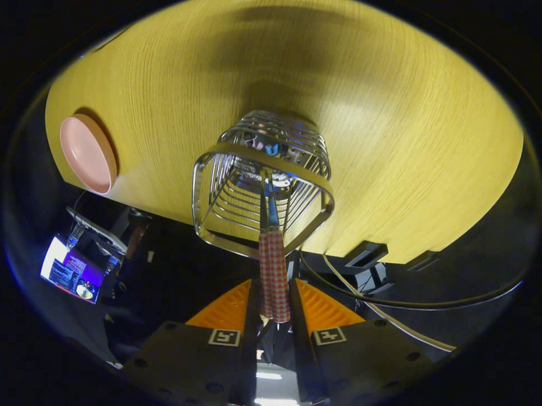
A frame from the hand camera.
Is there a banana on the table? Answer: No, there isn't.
Is the camera more than 7.1 cm away from the spot at <199, 115>? (yes/no) Answer: yes
Tell me which of the spot at <153, 157> and the spot at <392, 125> is more distant from the lens. Answer: the spot at <153, 157>
What's the distance from my viewpoint to the yellow wooden table near <388, 141>? Answer: ~14 cm
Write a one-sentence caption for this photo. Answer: A gripper holds an object with a red checked handle by a metal wire basket on a wooden table.
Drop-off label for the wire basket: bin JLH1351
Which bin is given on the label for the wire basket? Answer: Bin JLH1351
The point near <366, 254> closer than 70 cm to the lens? (yes/no) Answer: yes
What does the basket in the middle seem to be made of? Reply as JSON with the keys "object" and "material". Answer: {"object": "basket", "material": "metal wire"}
